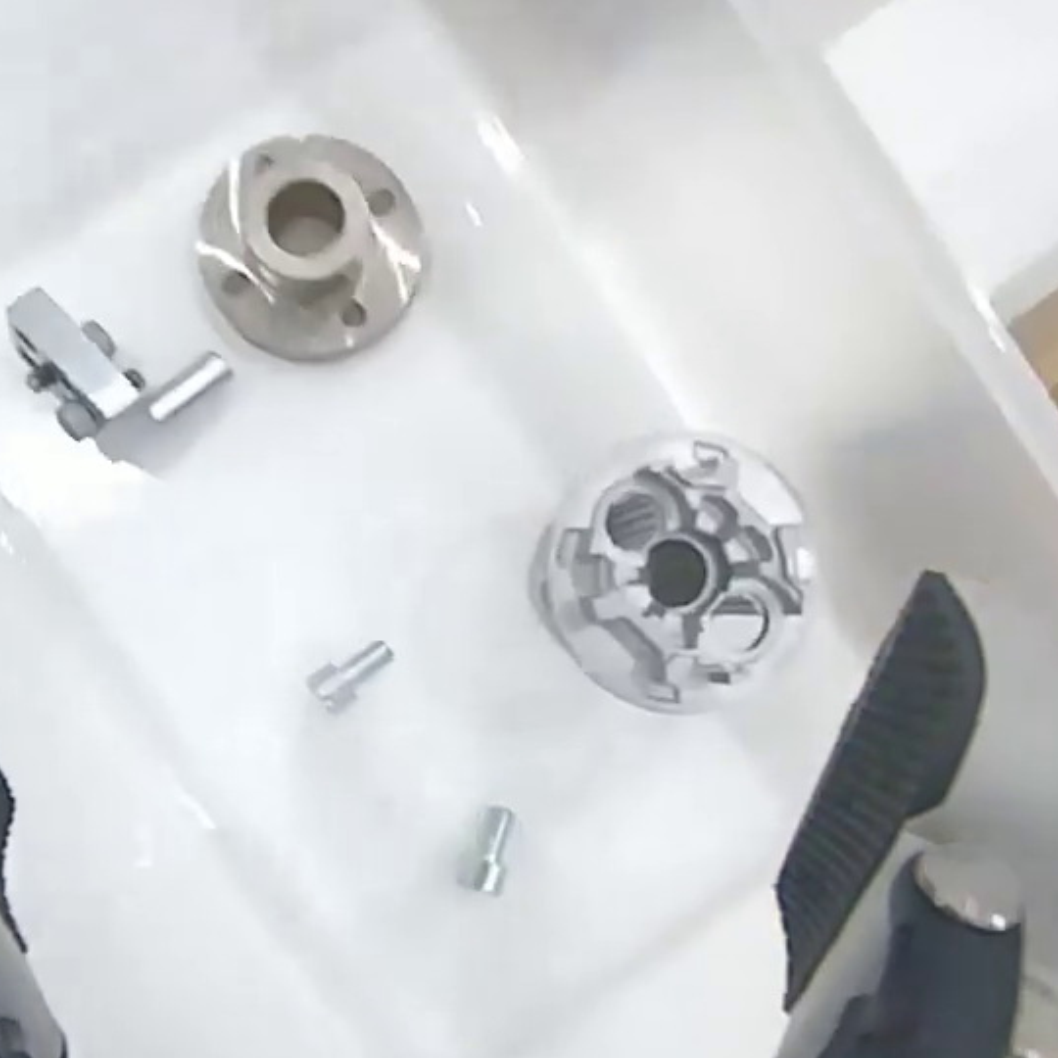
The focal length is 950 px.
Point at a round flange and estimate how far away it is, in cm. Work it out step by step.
Position in the image: (306, 261)
Opposite edges: (194, 249), (426, 249)
Apparent size = 426 - 194 = 232 px
Real size: about 5.9 cm
Depth = focal length * real size / apparent size = 950 * 5.9 / 232 = 24.2 cm
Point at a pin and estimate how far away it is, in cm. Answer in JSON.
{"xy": [194, 388], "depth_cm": 23.0}
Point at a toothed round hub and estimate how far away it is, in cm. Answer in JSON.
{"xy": [678, 592], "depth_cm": 19.3}
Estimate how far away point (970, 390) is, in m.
0.177
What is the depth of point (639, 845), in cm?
24.9
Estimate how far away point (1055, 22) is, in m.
0.262
